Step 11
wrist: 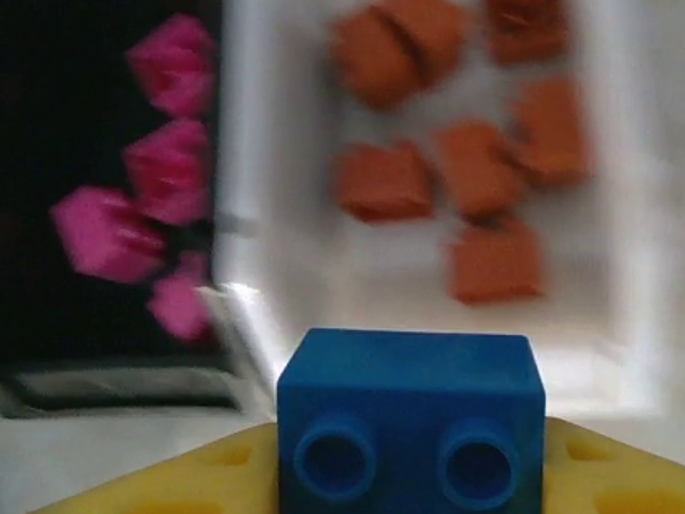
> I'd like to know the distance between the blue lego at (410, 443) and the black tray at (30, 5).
Approximately 26.7 cm.
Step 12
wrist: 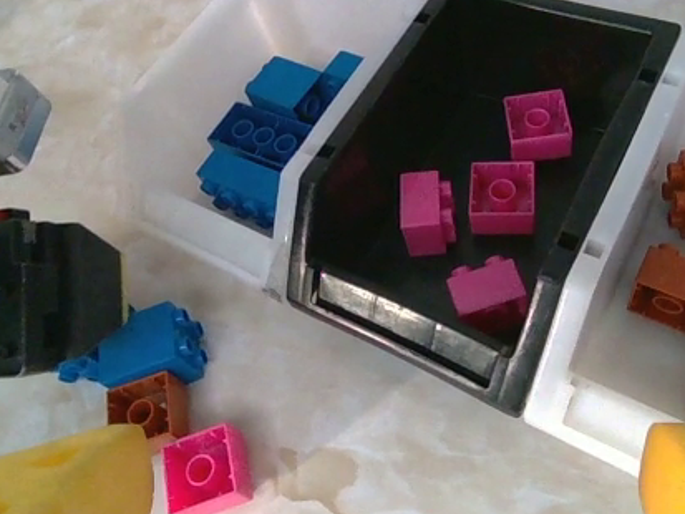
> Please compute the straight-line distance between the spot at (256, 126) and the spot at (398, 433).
Approximately 20.3 cm.
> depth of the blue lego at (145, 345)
Approximately 32.4 cm.
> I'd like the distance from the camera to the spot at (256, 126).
Approximately 40.0 cm.
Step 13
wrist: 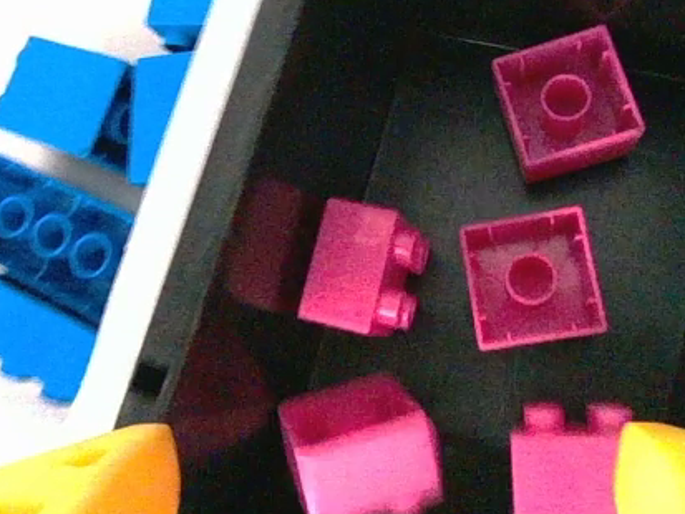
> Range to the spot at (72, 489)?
Approximately 7.5 cm.
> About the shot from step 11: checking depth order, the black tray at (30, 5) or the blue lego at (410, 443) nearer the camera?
The blue lego.
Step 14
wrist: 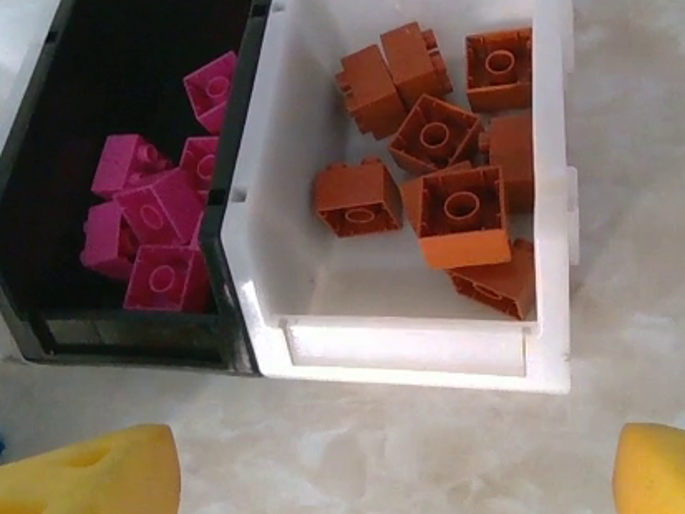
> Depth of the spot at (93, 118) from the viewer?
Approximately 33.4 cm.
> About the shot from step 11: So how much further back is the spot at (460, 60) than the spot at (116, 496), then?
Approximately 17.8 cm.
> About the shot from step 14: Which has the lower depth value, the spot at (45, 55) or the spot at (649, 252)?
The spot at (649, 252).
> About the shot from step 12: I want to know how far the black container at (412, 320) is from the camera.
Approximately 28.1 cm.
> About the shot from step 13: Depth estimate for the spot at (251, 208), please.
Approximately 13.4 cm.
